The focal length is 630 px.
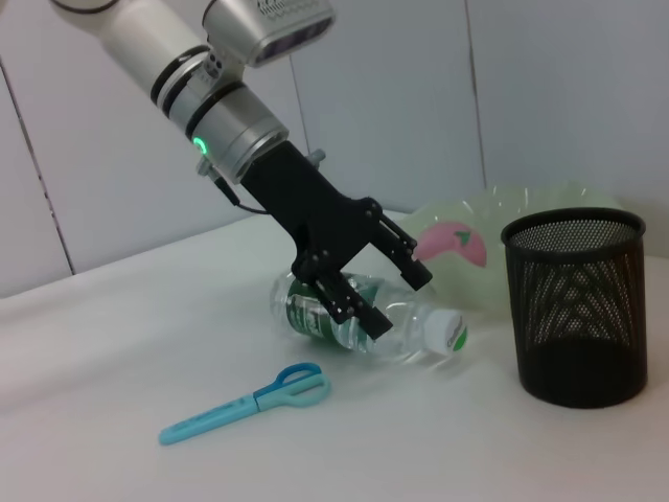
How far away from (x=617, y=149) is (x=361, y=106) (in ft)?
1.275

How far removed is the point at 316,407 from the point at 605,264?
214mm

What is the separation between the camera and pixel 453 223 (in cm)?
59.5

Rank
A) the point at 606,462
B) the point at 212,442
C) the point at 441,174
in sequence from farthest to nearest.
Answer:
1. the point at 441,174
2. the point at 212,442
3. the point at 606,462

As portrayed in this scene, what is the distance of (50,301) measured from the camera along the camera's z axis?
30.99 inches

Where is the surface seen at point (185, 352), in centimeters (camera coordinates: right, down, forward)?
(-14.1, 9.1, 57.3)

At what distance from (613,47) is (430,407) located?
35.1cm

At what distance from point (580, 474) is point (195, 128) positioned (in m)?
0.312

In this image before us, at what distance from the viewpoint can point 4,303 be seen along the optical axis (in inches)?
31.95

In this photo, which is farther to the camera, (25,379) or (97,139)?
(97,139)

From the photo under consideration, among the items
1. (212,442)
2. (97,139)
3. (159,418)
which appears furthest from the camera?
(97,139)

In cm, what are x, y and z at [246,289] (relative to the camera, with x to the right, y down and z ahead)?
(-10.6, 4.1, 70.5)

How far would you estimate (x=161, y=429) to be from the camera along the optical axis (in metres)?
0.459

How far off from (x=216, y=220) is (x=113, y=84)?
0.244m

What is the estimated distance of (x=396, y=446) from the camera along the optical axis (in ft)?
1.273

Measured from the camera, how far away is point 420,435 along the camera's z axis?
15.50 inches

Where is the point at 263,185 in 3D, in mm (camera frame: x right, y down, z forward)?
(-51, -44, 415)

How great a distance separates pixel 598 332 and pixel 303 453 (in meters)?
0.193

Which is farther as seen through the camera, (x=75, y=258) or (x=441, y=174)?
(x=75, y=258)

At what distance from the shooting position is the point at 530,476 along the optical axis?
34.2 cm

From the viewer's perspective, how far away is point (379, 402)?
1.435 ft

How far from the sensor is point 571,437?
0.367 metres

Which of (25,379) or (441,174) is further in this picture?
(441,174)
